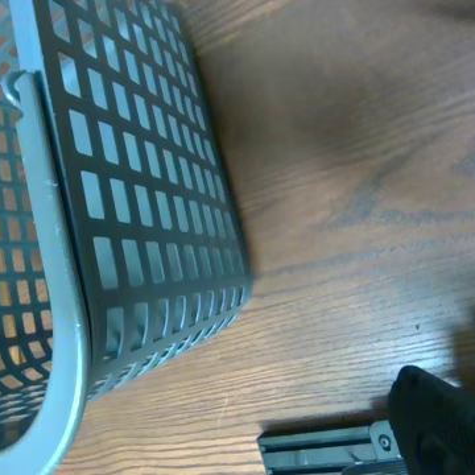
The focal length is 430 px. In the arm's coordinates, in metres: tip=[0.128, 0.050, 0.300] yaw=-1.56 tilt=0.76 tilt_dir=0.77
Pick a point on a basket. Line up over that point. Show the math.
Basket: pixel (61, 81)
Going straight down, the gripper lands at: (385, 302)
Gap right in the picture ≈ -0.108 m
Gap up in the picture ≈ 0.117 m
Picture right, in the arm's axes = (cos(yaw), sin(yaw)) = (cos(-1.56), sin(-1.56)) = (0.011, -1.000)
Picture up, in the arm's axes = (-sin(yaw), cos(yaw)) = (1.000, 0.011)
Move = gap right * picture right + gap up * picture up = -0.108 * (0.011, -1.000) + 0.117 * (1.000, 0.011) = (0.116, 0.109) m
New position = tip + move = (0.128, 0.050) + (0.116, 0.109) = (0.244, 0.159) m
Distance to move = sqrt(0.116^2 + 0.109^2) = 0.159 m
Lined up before moving (within 0.02 m)? 0.159 >= 0.02, so no
